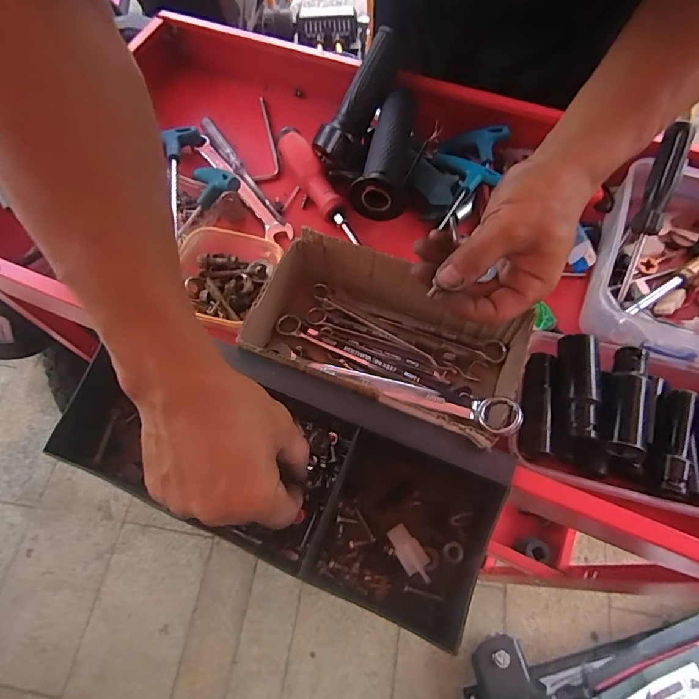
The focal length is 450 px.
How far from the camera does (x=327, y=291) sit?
389 millimetres

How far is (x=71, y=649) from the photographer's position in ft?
2.716

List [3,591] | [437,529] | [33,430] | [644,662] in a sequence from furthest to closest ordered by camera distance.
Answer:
[33,430] → [3,591] → [644,662] → [437,529]

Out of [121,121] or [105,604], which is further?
[105,604]

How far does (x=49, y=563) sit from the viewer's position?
88.1 cm

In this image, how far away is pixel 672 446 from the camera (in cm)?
30.9

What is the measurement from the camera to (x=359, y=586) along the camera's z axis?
0.306 metres

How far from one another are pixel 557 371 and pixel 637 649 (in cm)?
75.2

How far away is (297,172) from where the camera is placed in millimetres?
445

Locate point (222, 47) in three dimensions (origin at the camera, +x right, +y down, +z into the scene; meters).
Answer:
(-0.145, -0.344, 0.512)

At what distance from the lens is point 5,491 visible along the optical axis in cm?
94.0

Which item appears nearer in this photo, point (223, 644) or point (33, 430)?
point (223, 644)

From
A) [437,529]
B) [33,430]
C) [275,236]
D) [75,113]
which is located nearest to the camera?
[75,113]

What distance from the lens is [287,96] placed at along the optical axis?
1.713 ft

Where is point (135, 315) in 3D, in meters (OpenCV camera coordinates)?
(-0.106, -0.017, 0.223)

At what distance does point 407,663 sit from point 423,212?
825 mm

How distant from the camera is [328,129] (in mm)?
435

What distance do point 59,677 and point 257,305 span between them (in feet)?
2.966

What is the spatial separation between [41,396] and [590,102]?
1160mm

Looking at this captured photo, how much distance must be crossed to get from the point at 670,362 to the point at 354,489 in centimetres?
26.6

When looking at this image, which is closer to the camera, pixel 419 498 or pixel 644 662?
pixel 419 498

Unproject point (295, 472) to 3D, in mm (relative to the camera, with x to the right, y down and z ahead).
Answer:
(-35, 80, 291)

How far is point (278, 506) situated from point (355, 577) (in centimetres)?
9.6
